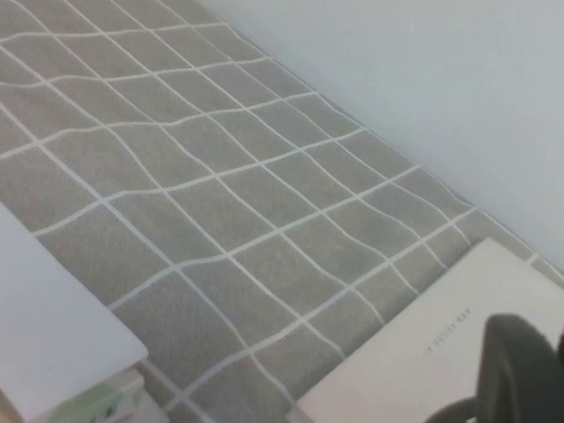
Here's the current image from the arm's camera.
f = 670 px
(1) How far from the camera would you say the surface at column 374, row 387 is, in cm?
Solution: 27.3
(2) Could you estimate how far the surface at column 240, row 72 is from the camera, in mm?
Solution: 466
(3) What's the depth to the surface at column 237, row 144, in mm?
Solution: 387
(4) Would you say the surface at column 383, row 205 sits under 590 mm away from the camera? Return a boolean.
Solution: True
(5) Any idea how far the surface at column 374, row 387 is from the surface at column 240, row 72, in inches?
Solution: 10.4
